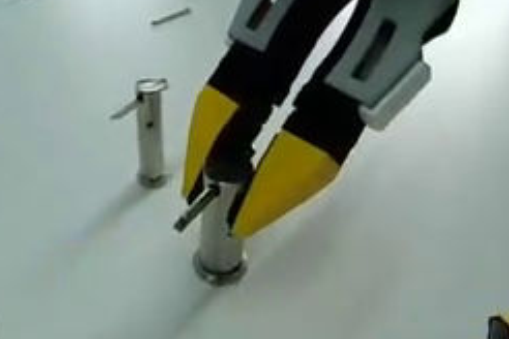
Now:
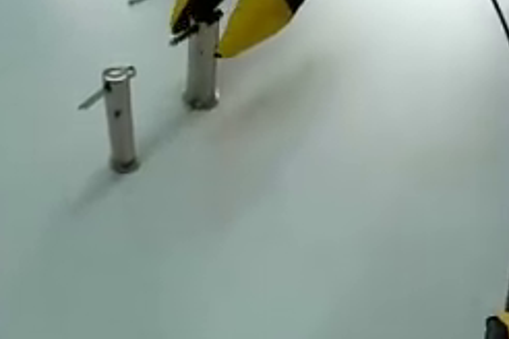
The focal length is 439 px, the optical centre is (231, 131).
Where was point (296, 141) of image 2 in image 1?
hidden
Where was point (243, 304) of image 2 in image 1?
[277, 319]
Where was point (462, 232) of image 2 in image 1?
[490, 247]
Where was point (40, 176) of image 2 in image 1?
[65, 190]
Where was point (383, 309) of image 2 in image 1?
[417, 322]
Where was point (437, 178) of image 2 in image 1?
[463, 195]
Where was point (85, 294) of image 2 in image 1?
[114, 308]
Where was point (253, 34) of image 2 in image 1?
moved
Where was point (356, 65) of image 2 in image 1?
hidden
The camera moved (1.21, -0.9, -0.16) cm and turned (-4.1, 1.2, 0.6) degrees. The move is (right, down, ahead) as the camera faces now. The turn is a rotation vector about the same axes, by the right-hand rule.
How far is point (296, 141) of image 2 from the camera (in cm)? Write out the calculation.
Same point in image 1: hidden, so can't triangulate
Estimated depth ≈ 28.0 cm
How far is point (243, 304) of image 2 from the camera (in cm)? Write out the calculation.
Same point in image 1: (277, 319)
Lens distortion: too large to triangulate
Estimated depth ≈ 19.2 cm
